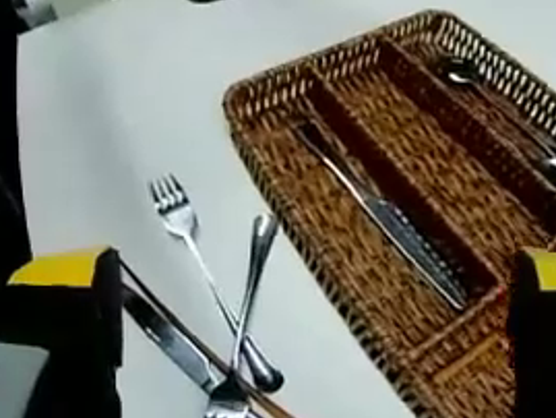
**Question:** Locate the brown woven wicker tray and estimate the distance from the camera (meters). It may not be in the frame, in which case answer unknown.
**Answer:** (335, 67), 0.39 m

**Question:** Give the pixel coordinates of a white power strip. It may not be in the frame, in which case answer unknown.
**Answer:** unknown

**Question:** How far does the camera sit from the silver table knife near (381, 214)? A rough figure will do. Reply in plain English. It may not be in the frame, in which case answer unknown.
**Answer:** Depth: 0.33 m.

